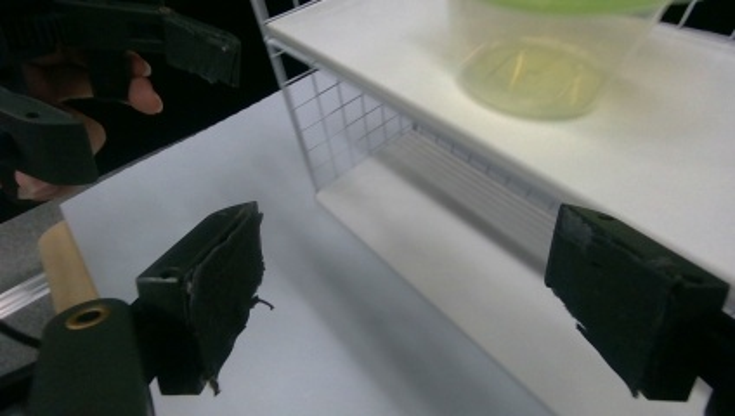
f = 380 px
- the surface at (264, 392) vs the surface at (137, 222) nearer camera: the surface at (264, 392)
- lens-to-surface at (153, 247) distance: 40.6 cm
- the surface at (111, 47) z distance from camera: 17.5 cm
